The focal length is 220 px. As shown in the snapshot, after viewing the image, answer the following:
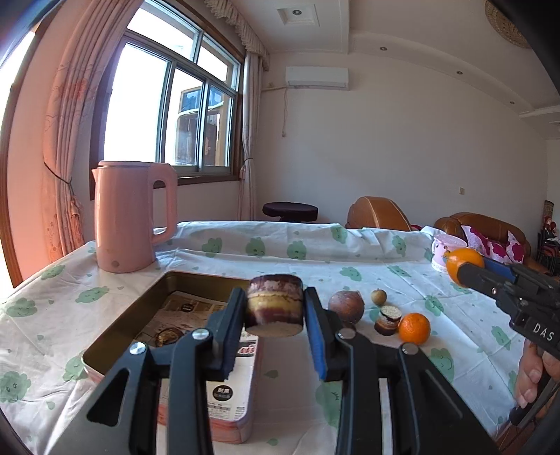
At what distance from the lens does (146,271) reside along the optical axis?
36.3 cm

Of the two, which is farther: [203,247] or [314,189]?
[314,189]

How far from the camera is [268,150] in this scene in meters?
2.56

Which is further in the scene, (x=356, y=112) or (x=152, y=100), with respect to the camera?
(x=356, y=112)

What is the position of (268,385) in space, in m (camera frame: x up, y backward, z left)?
(-0.140, -0.171, 0.005)

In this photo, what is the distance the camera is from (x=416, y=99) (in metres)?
1.86

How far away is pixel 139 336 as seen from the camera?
20.0 cm

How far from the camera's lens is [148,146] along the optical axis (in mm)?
1195

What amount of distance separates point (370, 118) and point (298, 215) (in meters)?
1.56

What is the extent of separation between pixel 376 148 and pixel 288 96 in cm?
129.3

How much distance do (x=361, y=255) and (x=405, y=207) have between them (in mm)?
2371

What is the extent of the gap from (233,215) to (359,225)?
1.39 meters

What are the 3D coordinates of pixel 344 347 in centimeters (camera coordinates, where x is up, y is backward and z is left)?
(-4.1, -7.1, -2.7)

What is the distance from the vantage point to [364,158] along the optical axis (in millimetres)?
2300

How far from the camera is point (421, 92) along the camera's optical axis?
1.80m

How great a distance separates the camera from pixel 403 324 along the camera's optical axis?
0.22 meters

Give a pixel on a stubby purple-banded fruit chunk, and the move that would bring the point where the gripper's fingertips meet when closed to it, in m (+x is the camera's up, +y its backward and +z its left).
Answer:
[275, 305], offset (0.003, 0.029, -0.001)
